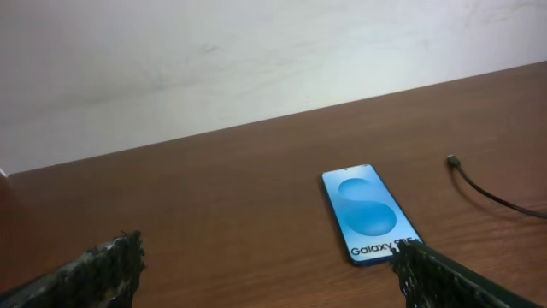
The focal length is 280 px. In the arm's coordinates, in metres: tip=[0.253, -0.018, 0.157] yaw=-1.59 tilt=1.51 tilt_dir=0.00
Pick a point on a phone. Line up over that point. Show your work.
Phone: pixel (374, 225)
Going straight down, the gripper lands: below the image
Offset right in the image ≈ 0.081 m
Offset up in the image ≈ 0.162 m
Image right, in the arm's axes = (cos(yaw), sin(yaw)) = (cos(-1.59), sin(-1.59)) = (-0.019, -1.000)
Image up, in the arm's axes = (-sin(yaw), cos(yaw)) = (1.000, -0.019)
Move = offset right × image right + offset up × image up = 0.081 × (-0.019, -1.000) + 0.162 × (1.000, -0.019) = (0.160, -0.084) m
Goal = tip + move = (0.253, -0.018) + (0.160, -0.084) = (0.413, -0.102) m
Length of the move = √(0.160² + (-0.084)²) = 0.181 m
Lined up before moving (within 0.02 m)? 0.181 ≥ 0.02, so no
